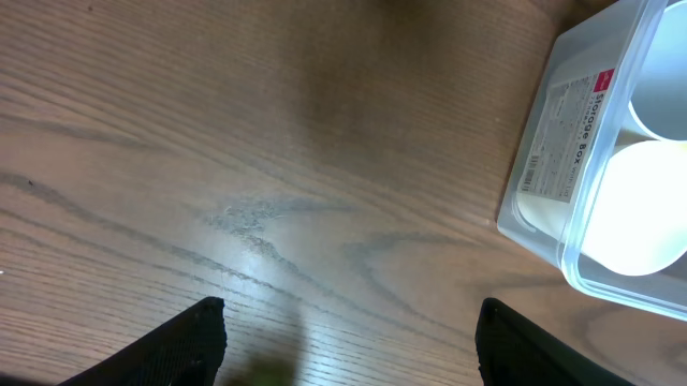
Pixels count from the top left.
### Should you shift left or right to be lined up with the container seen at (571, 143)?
Pretty sure it's right.

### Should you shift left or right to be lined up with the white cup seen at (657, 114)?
Pretty sure it's right.

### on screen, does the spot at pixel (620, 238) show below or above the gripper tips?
In the 2D image, the spot at pixel (620, 238) is above the gripper tips.

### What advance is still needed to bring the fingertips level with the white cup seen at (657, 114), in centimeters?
I'd say 13.8 centimeters.

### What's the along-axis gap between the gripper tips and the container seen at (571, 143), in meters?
Still 0.124 meters.

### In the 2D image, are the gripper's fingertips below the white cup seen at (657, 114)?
Yes.

